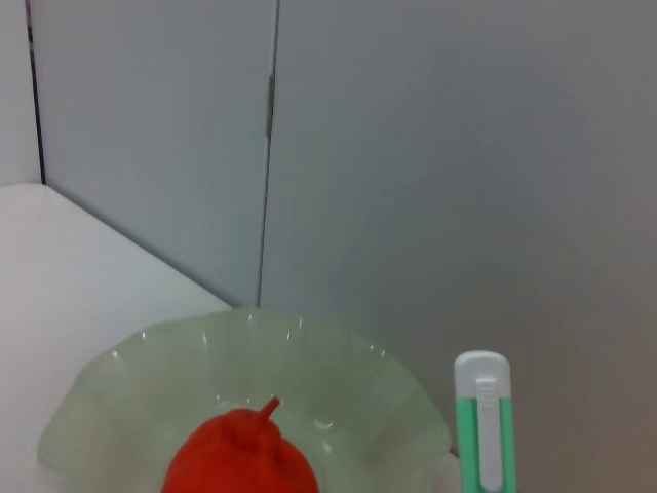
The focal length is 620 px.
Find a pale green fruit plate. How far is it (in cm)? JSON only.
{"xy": [356, 413], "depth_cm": 41.5}
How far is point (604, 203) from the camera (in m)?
0.324
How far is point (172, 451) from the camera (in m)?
0.393
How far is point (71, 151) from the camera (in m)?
0.708
